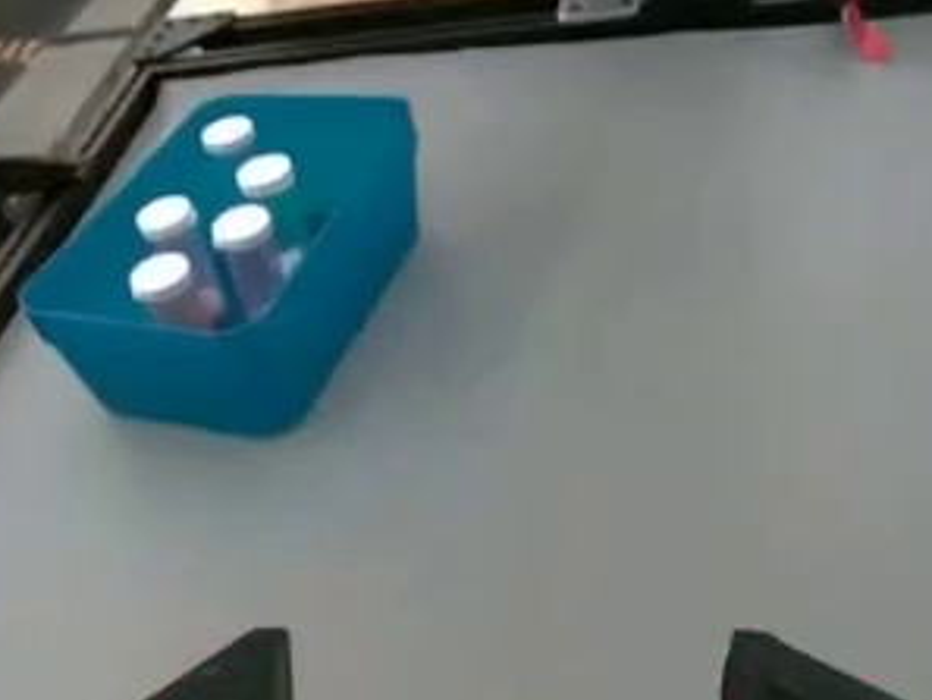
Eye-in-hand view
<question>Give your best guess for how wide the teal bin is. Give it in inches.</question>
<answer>8 inches wide.</answer>
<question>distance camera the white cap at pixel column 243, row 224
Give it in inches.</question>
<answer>I'd estimate 18 inches.</answer>
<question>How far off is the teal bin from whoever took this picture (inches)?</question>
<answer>Roughly 17 inches.</answer>
